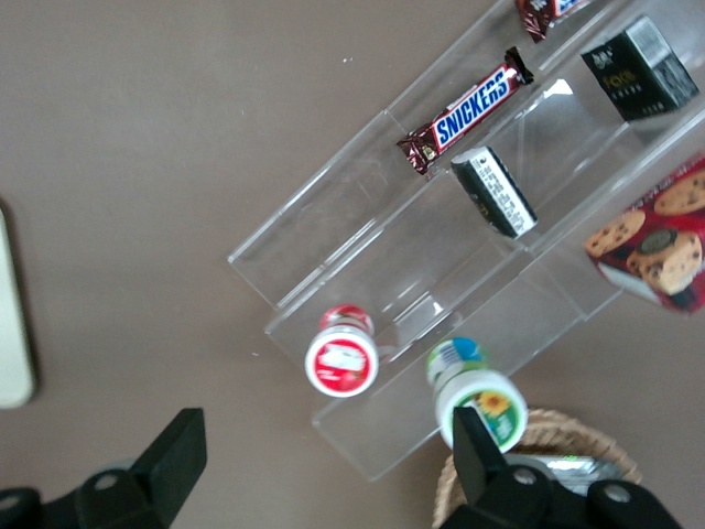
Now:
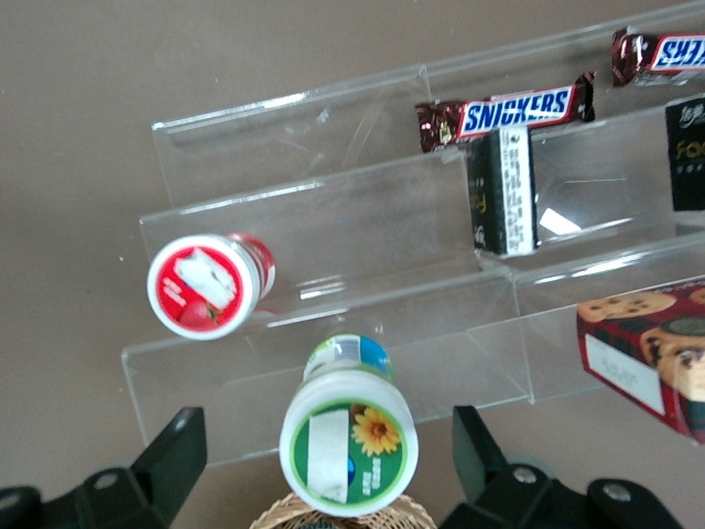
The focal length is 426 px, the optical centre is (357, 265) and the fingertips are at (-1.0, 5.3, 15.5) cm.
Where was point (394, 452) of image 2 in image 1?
[509, 408]
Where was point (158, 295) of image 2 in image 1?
[319, 381]
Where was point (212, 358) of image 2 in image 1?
[367, 398]
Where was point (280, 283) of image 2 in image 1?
[377, 323]
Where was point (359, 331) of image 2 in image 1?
[448, 334]
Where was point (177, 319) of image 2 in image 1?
[338, 388]
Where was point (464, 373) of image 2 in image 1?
[529, 325]
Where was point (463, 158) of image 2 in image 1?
[453, 173]
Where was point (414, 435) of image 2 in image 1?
[515, 394]
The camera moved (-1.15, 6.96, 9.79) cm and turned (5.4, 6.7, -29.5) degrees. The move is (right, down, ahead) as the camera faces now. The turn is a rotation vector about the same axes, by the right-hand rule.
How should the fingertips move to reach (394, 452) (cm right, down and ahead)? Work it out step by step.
Match in image 1: (509, 408)
Lens distortion: small
Corrected for the turn = (509, 408) rotated by (-5.4, -6.7, 29.5) degrees = (361, 495)
Shift in y = 495 - 452 = 43 px
Pixels from centre = 495 - 265 = 230 px
Depth = (focal length * move down - pixels from centre * move ahead) / shift = (426 * 6.96 - 230 * 9.79) / 43 = (2964.96 - 2251.7) / 43 = 713.26 / 43 = 16.6 cm
Right of the camera = (x - centre x) * depth / focal length = (394 - 357) * 16.6 / 426 = 1.4 cm
Down from the camera = (y - centre y) * depth / focal length = (452 - 265) * 16.6 / 426 = 7.3 cm
Offset = (right, down, depth) - fingertips = (1.4, 7.3, 16.6) - (-1.0, 5.3, 15.5) = (2.4, 2.0, 1.1) cm
Would the fingertips close on that exact spot? no
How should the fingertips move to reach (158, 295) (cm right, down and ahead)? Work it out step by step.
Match in image 1: (319, 381)
Lens distortion: small
Corrected for the turn = (319, 381) rotated by (-5.4, -6.7, 29.5) degrees = (202, 378)
Shift in y = 378 - 295 = 83 px
Pixels from centre = 378 - 265 = 113 px
Depth = (focal length * move down - pixels from centre * move ahead) / shift = (426 * 6.96 - 113 * 9.79) / 83 = (2964.96 - 1106.27) / 83 = 1858.69 / 83 = 22.4 cm
Right of the camera = (x - centre x) * depth / focal length = (158 - 357) * 22.4 / 426 = -10.5 cm
Down from the camera = (y - centre y) * depth / focal length = (295 - 265) * 22.4 / 426 = 1.6 cm
Offset = (right, down, depth) - fingertips = (-10.5, 1.6, 22.4) - (-1.0, 5.3, 15.5) = (-9.5, -3.7, 6.9) cm
Would the fingertips close on that exact spot? no
